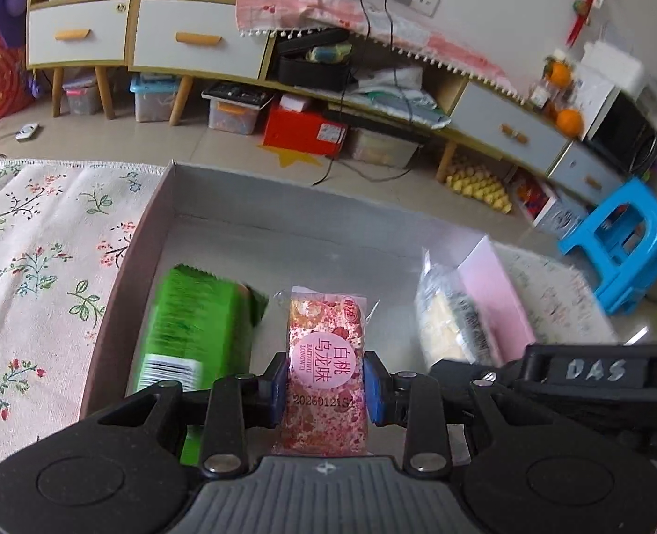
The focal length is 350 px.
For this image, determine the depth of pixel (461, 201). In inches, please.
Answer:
Approx. 42.1 in
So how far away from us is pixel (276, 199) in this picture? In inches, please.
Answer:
Approx. 9.1 in
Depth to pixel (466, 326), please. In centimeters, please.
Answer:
Approx. 21.2 cm
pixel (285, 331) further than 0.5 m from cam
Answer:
No
